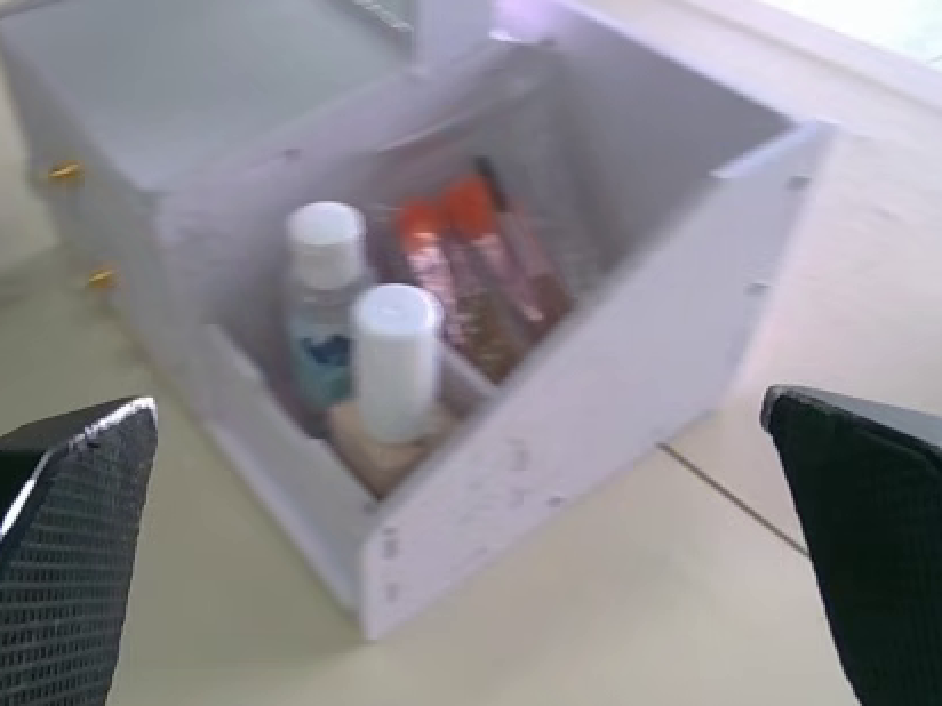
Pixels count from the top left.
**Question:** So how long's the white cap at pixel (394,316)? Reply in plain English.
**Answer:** About 5.4 centimeters.

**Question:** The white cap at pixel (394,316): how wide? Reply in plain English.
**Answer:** Best guess: 2.7 centimeters.

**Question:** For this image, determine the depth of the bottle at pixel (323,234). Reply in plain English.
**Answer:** Depth: 30.9 centimeters.

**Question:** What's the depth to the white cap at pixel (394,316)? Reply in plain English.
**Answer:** Maybe 27.2 centimeters.

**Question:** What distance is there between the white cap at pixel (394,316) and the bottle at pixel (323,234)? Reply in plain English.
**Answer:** roughly 5.3 centimeters

